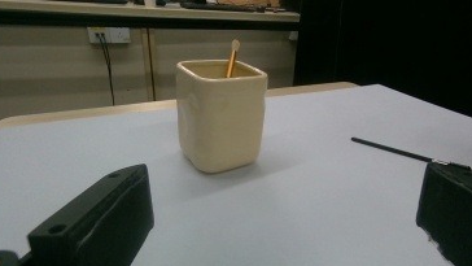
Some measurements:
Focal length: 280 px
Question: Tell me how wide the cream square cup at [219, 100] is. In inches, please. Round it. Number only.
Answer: 4

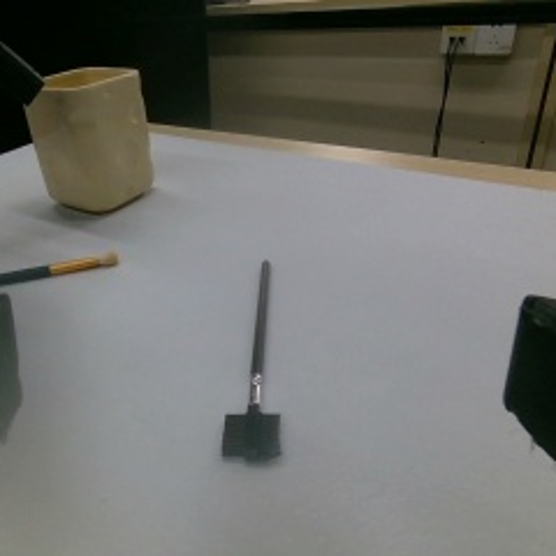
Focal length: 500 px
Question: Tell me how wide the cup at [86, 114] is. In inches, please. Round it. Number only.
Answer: 4

